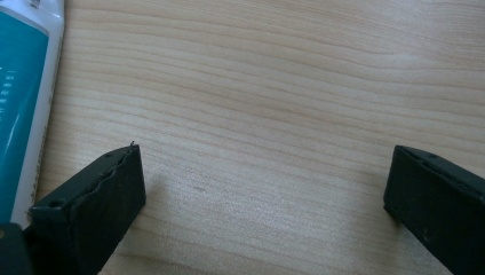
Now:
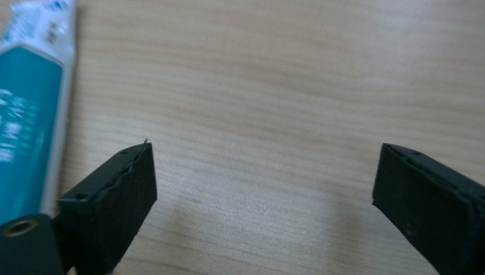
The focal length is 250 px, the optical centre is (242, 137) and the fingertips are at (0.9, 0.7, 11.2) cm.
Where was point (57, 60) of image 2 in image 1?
[42, 27]
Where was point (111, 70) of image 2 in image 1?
[104, 42]
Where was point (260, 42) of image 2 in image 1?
[271, 15]
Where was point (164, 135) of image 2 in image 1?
[163, 114]
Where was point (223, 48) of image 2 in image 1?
[231, 21]
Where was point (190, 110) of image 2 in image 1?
[193, 87]
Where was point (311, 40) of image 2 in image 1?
[329, 13]
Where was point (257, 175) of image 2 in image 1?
[271, 161]
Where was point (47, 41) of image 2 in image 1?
[30, 6]
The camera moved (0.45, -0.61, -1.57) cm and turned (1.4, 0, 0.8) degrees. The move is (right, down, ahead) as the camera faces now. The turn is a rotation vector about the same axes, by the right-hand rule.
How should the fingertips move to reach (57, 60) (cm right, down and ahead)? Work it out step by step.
Same point in image 1: (42, 27)
Lens distortion: small
Without the rotation = (42, 27) rotated by (-1.4, 0, -0.8) degrees = (43, 37)
Shift in y = 37 - 60 = -23 px
Pixels from centre = 37 - 137 = -100 px
Depth = (focal length * move down - pixels from centre * move ahead) / shift = (250 * (-0.61) - (-100) * (-1.57)) / (-23) = (-152.5 - 157) / (-23) = -309.5 / (-23) = 13.5 cm
Right of the camera = (x - centre x) * depth / focal length = (57 - 242) * 13.5 / 250 = -10.0 cm
Down from the camera = (y - centre y) * depth / focal length = (60 - 137) * 13.5 / 250 = -4.2 cm
Offset = (right, down, depth) - fingertips = (-10.0, -4.2, 13.5) - (0.9, 0.7, 11.2) = (-10.9, -4.9, 2.3) cm
Between the fingers? no
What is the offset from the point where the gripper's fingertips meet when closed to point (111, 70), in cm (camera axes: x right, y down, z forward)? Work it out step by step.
Same point in image 1: (104, 42)
Lens distortion: small
Without the rotation = (104, 42) rotated by (-1.4, 0, -0.8) degrees = (104, 51)
Shift in y = 51 - 70 = -19 px
Pixels from centre = 51 - 137 = -86 px
Depth = (focal length * move down - pixels from centre * move ahead) / shift = (250 * (-0.61) - (-86) * (-1.57)) / (-19) = (-152.5 - 135.02) / (-19) = -287.52 / (-19) = 15.1 cm
Right of the camera = (x - centre x) * depth / focal length = (111 - 242) * 15.1 / 250 = -7.9 cm
Down from the camera = (y - centre y) * depth / focal length = (70 - 137) * 15.1 / 250 = -4.0 cm
Offset = (right, down, depth) - fingertips = (-7.9, -4.0, 15.1) - (0.9, 0.7, 11.2) = (-8.8, -4.7, 3.9) cm
Between the fingers? no
